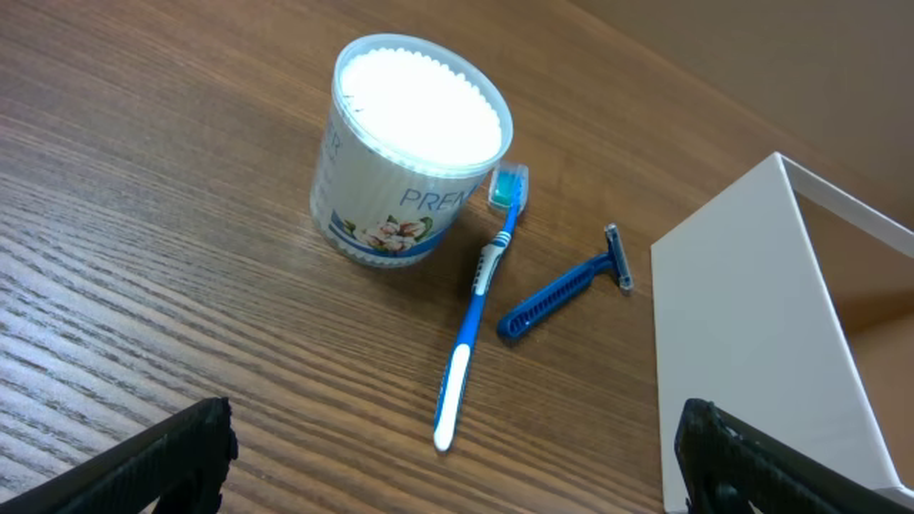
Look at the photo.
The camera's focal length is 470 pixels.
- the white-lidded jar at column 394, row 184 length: 109 millimetres
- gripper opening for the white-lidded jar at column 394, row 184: 70 millimetres
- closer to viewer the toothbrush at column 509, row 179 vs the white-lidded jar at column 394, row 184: the white-lidded jar
